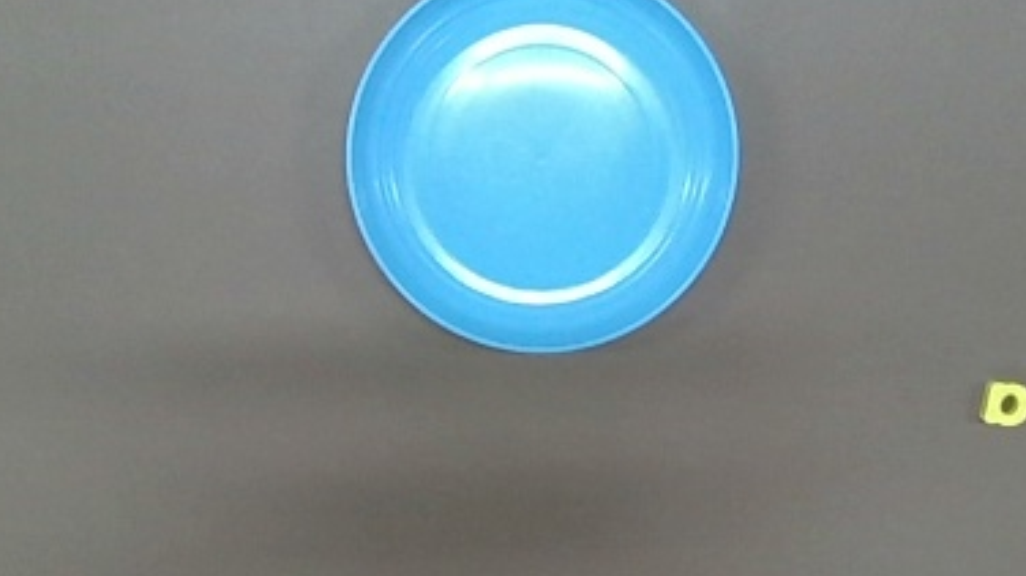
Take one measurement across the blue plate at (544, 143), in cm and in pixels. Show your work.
Physical span: about 19.7 cm
Opposite edges: (347, 155), (738, 155)
Span in pixels = 738 - 347 = 391 px
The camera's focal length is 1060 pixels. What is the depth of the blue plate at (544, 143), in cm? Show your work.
Depth = focal length * physical span / span in pixels = 1060 * 19.7 / 391 = 53.4 cm
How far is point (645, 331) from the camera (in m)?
0.573
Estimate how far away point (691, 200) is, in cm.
54.9
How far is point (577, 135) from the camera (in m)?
0.550
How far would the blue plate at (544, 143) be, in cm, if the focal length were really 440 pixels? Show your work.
Depth = focal length * physical span / span in pixels = 440 * 19.7 / 391 = 22.2 cm
